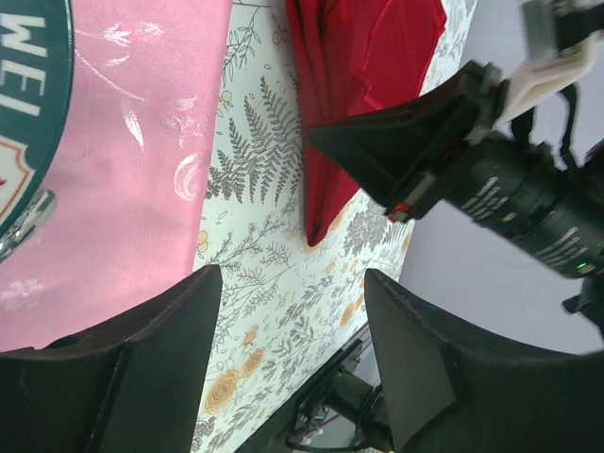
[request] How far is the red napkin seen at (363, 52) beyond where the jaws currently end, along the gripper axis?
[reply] 25.5 centimeters
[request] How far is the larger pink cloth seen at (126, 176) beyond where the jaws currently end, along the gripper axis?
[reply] 5.5 centimeters
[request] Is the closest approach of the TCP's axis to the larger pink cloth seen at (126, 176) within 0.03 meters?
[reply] No
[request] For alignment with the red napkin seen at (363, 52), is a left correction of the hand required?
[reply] No
